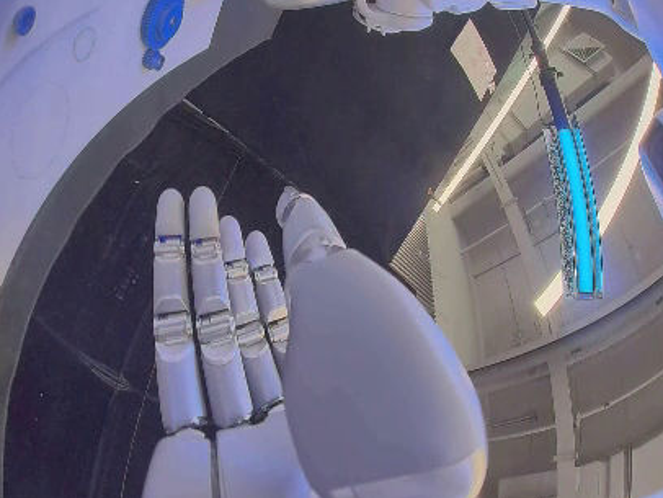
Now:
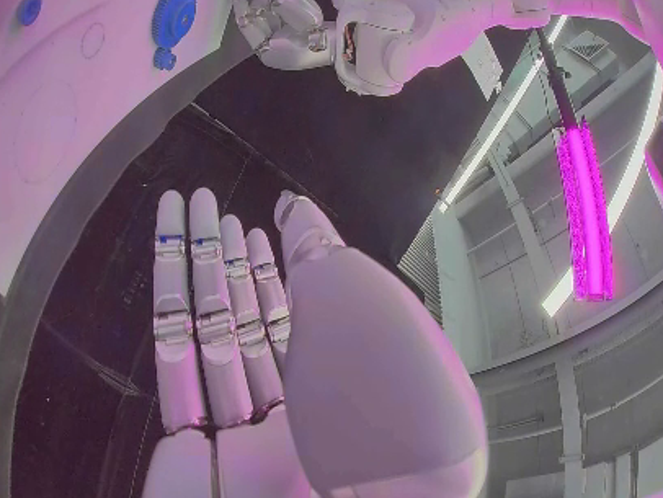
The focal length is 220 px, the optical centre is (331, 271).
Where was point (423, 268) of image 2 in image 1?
[417, 267]
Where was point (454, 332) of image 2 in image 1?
[448, 331]
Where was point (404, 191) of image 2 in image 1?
[396, 190]
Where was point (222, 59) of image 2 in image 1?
[212, 58]
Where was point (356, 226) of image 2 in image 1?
[349, 224]
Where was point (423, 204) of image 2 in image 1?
[417, 204]
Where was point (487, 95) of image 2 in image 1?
[480, 95]
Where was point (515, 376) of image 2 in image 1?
[508, 375]
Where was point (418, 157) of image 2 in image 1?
[411, 156]
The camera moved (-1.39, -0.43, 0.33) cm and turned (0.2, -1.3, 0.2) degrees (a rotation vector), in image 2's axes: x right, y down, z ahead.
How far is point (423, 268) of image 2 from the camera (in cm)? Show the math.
In image 1: (417, 267)
Lens distortion: small
With the camera's turn undone = (417, 267) rotated by (-0.2, 1.3, -0.2) degrees = (423, 267)
Shift in y = 267 - 268 = -1 px, too small to triangulate
Depth ≈ 163.4 cm
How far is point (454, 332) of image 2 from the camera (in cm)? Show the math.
In image 1: (448, 331)
Lens distortion: too large to triangulate
Depth ≈ 170.9 cm
